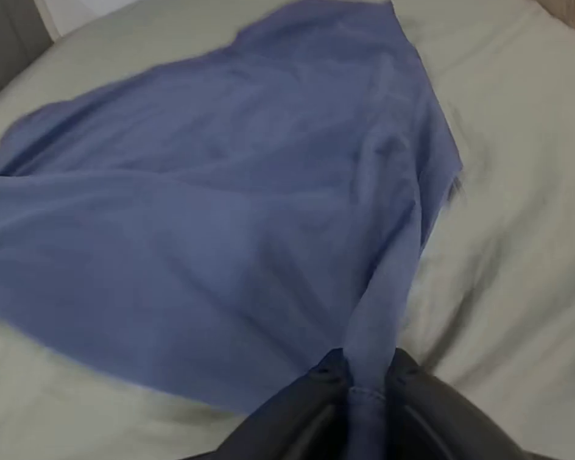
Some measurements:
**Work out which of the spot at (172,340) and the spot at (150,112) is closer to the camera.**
the spot at (172,340)

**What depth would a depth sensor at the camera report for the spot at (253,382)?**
157 millimeters

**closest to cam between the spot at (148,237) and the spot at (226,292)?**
the spot at (226,292)

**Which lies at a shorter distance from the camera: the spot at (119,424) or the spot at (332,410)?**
the spot at (332,410)

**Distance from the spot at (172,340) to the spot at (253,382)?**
51 millimeters

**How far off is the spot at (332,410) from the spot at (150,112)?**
307 millimeters

